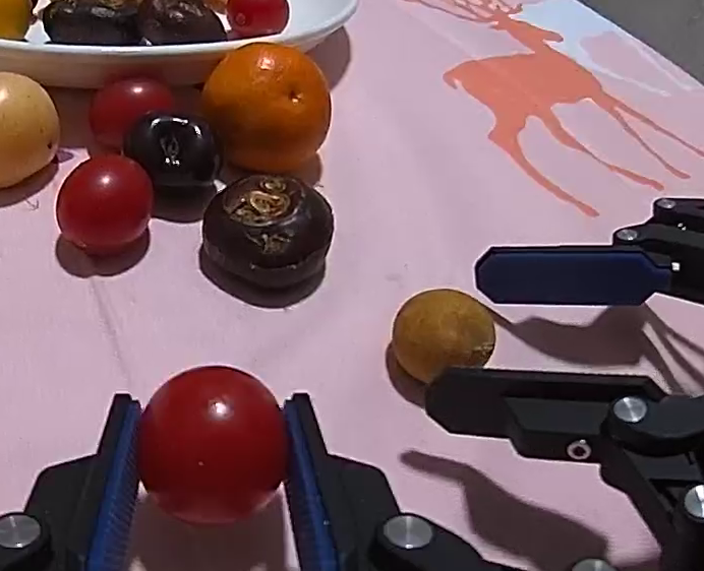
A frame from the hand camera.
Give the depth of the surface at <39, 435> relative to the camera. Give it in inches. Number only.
5.3

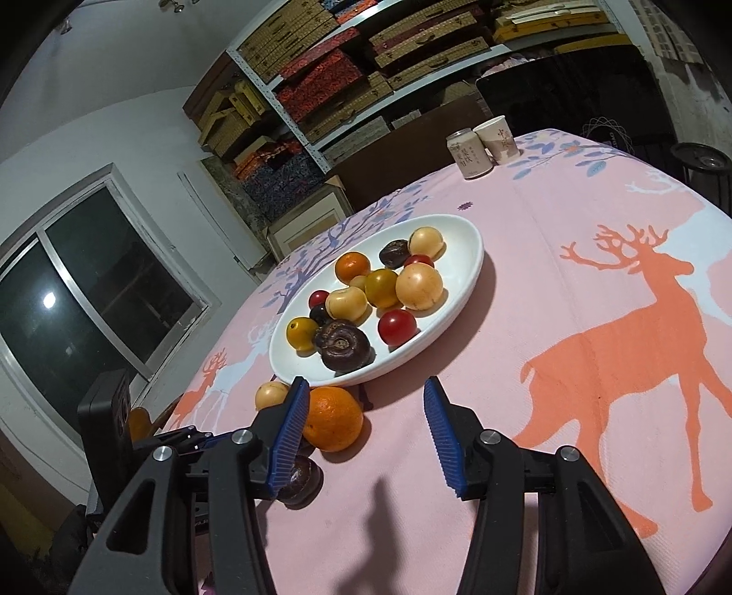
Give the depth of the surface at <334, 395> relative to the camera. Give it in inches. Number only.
7.2

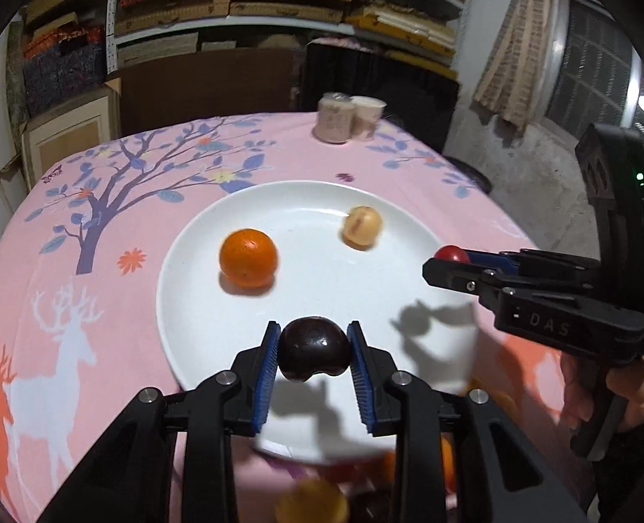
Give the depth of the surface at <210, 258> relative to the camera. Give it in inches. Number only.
8.2

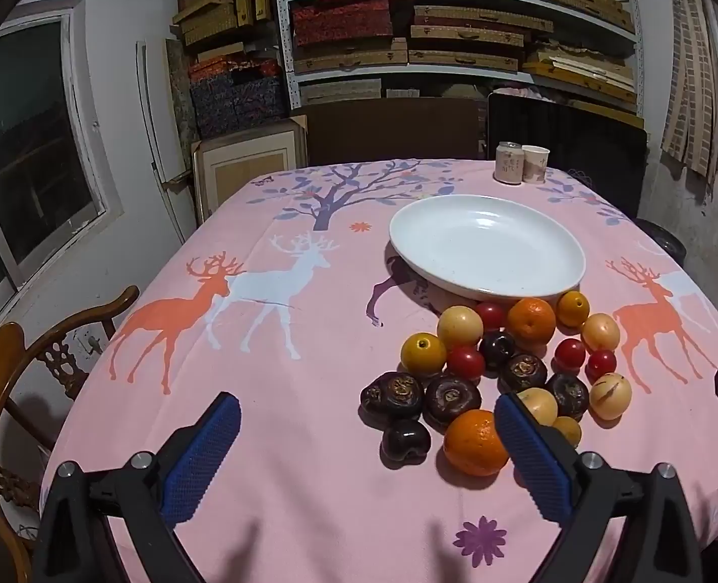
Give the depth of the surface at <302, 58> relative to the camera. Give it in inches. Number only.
45.6

